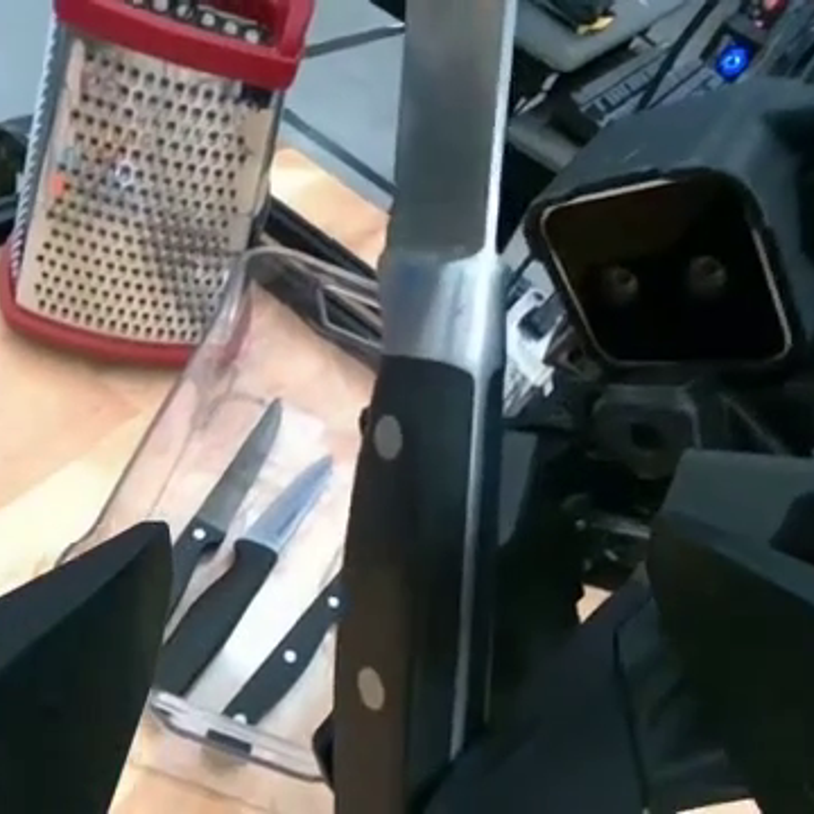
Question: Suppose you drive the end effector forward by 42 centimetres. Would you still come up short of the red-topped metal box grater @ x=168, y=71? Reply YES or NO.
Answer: NO.

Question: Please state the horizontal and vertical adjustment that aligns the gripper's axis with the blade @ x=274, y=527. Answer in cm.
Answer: 4.6 centimetres to the left, 14.2 centimetres down.

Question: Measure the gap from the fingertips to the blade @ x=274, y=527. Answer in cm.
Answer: Roughly 30.2 centimetres.

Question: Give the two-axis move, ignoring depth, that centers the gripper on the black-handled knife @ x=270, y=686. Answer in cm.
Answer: 4.3 centimetres to the left, 18.4 centimetres down.

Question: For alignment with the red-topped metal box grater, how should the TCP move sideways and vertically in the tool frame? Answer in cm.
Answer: 8.9 centimetres to the left, 8.9 centimetres up.

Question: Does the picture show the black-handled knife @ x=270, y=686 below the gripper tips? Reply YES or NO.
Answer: YES.

